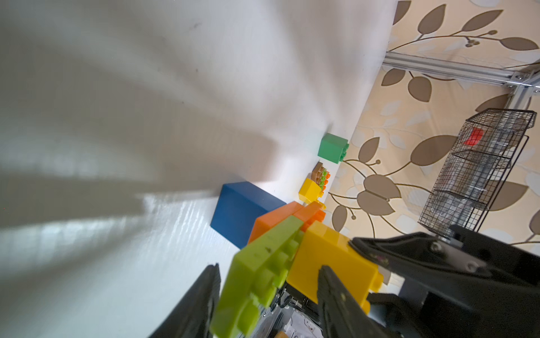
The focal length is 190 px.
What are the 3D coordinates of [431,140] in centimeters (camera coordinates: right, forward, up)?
(58.5, 68.1, 9.4)

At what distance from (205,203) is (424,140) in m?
0.843

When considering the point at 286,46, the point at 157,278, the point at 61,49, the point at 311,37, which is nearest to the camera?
the point at 61,49

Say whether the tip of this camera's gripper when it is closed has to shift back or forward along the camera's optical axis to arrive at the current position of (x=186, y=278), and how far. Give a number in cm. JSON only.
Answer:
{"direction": "forward", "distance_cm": 3.7}

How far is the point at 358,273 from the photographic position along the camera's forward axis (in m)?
0.104

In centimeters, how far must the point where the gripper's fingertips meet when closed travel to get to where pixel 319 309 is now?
2.8

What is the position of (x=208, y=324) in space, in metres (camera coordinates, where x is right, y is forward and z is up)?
(-0.025, 0.078, -0.060)

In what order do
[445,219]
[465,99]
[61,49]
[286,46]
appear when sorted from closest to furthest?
[61,49] → [286,46] → [445,219] → [465,99]

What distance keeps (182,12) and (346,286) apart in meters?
0.141

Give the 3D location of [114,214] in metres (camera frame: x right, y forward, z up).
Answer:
(-0.061, 0.074, -0.017)

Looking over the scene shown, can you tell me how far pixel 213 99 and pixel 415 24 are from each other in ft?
2.470

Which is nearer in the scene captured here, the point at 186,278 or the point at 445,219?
the point at 186,278

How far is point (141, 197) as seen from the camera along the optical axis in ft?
0.266

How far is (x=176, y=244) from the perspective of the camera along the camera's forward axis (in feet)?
0.363

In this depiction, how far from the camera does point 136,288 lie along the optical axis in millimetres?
97

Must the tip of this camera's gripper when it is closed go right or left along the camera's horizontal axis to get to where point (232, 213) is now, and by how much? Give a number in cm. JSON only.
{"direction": "left", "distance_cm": 2.5}

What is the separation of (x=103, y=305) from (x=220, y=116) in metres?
0.098

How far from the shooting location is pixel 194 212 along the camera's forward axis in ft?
0.372

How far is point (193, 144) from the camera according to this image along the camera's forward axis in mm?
94

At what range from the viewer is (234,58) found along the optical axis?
94mm

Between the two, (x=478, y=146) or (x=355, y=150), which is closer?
(x=478, y=146)

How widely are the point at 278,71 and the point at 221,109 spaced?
56mm

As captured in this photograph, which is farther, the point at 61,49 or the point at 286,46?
the point at 286,46

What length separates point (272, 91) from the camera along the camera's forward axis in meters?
0.136

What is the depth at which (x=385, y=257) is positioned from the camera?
0.116m

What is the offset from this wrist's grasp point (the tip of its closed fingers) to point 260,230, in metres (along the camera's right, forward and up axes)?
(-0.005, 0.009, 0.018)

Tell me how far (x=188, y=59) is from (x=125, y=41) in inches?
0.85
